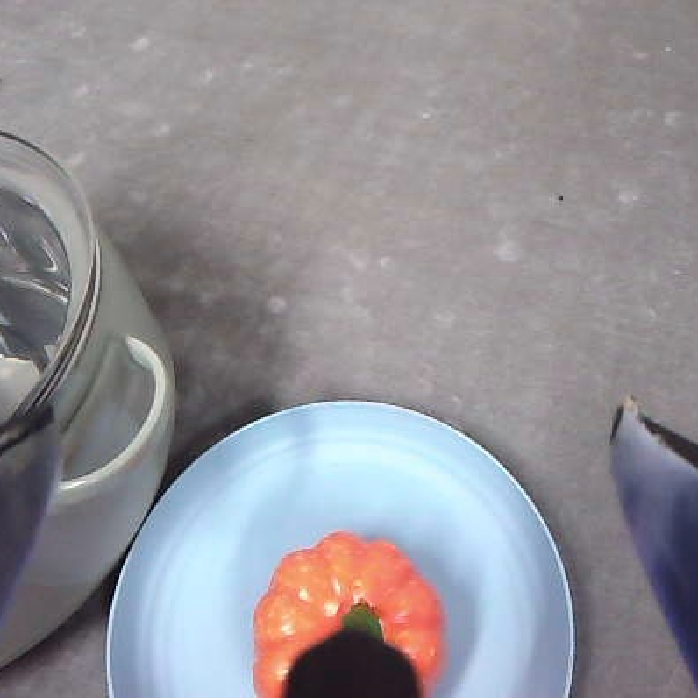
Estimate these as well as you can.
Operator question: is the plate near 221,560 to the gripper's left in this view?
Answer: yes
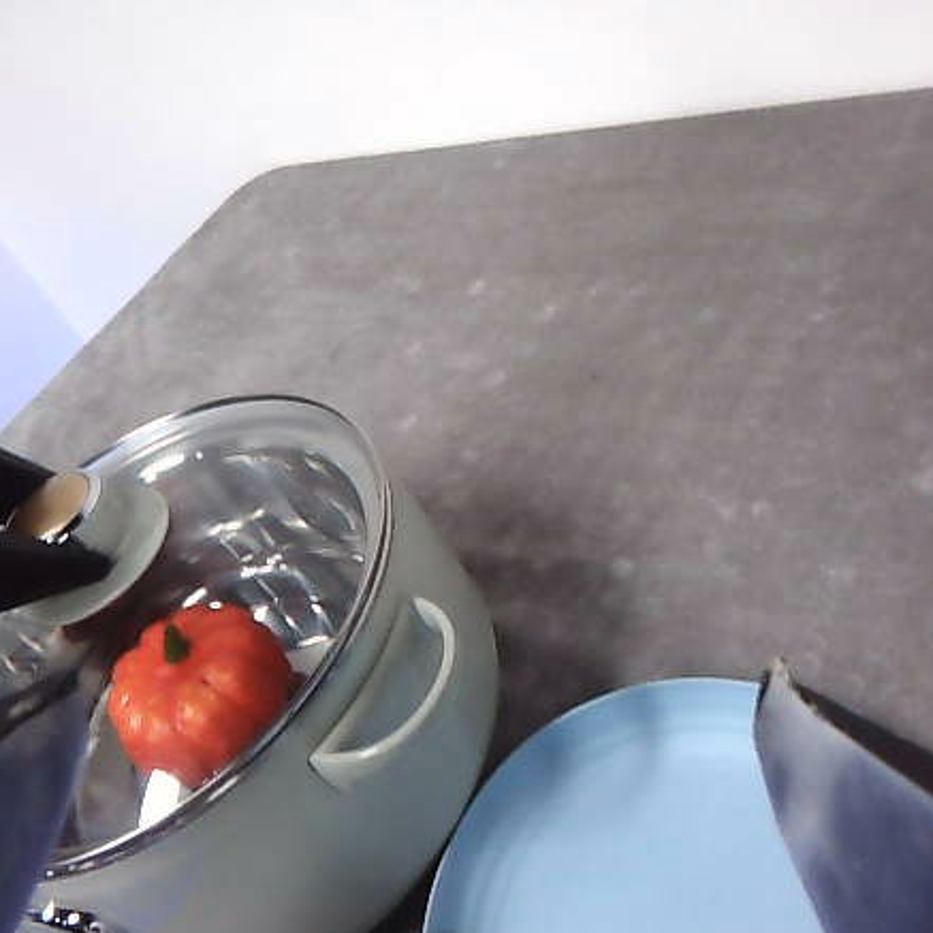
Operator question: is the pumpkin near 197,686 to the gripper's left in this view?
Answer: yes
